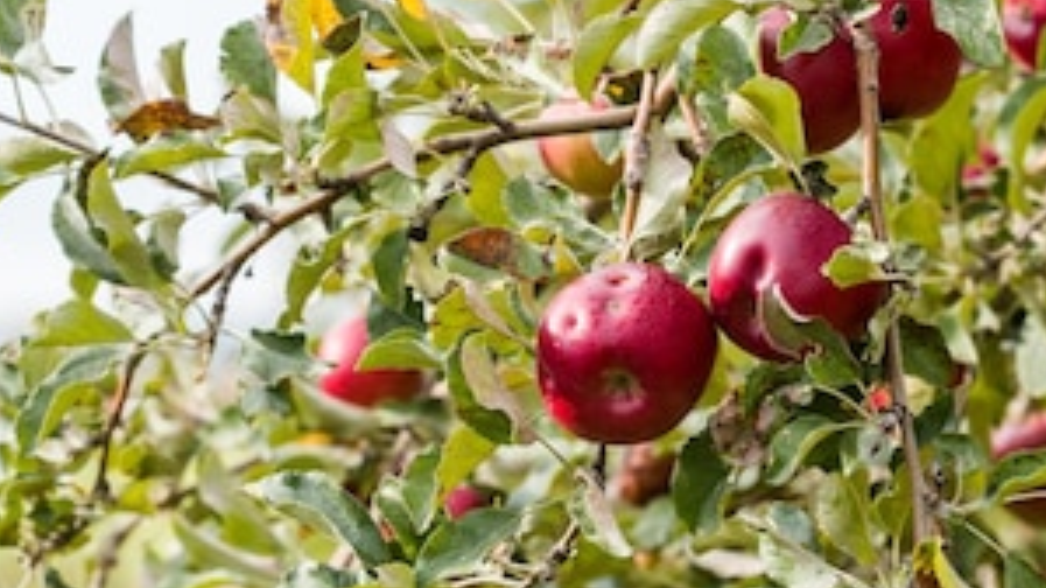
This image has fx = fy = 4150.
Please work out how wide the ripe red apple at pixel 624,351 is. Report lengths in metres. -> About 0.07 m
